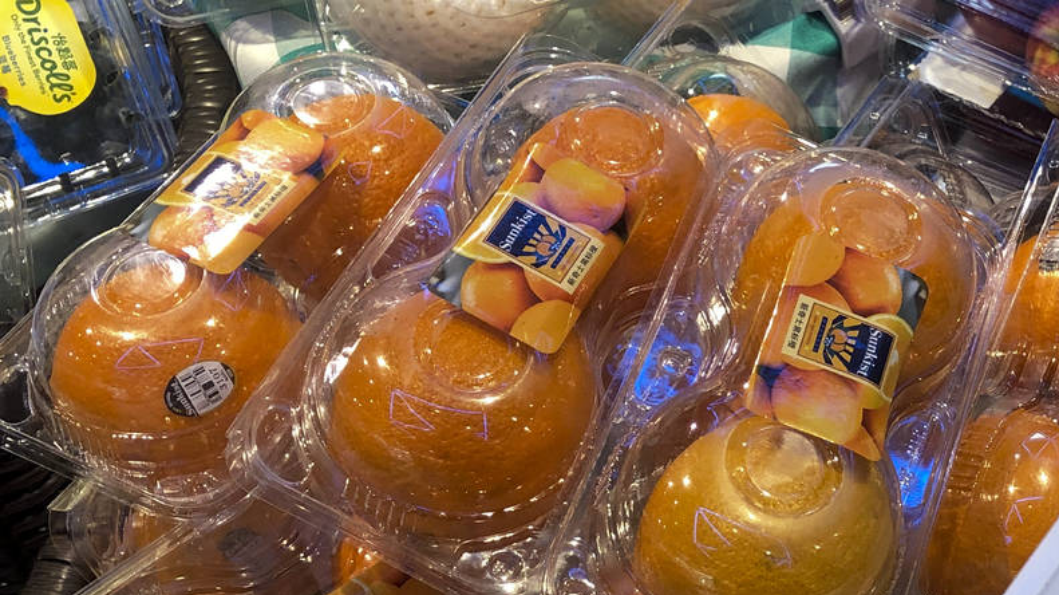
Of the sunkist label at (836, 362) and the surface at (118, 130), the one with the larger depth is the surface at (118, 130).
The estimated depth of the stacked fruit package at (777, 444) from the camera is 56 cm.
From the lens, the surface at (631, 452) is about 60 cm away.
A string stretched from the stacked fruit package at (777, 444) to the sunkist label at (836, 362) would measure 3 cm.
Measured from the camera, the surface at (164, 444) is 64 cm away.
